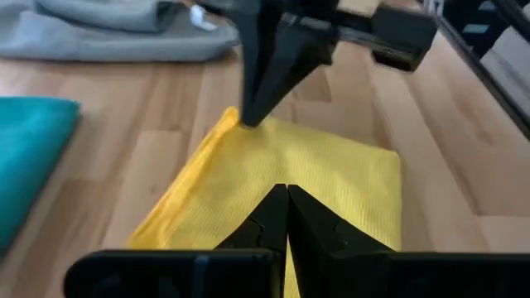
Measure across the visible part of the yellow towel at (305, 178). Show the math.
Real size ≈ 17.1 cm
Edges: (177, 178), (399, 179)
Apparent size = √((399 - 177)² + (179 - 178)²) = 222 px
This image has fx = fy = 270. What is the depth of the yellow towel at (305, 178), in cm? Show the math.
Distance = focal length × real size / apparent size = 270 × 17.1 / 222 = 20.8 cm
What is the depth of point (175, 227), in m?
0.171
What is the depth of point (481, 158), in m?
0.234
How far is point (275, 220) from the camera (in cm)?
7.2
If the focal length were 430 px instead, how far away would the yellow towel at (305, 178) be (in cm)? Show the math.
Distance = focal length × real size / apparent size = 430 × 17.1 / 222 = 33.1 cm
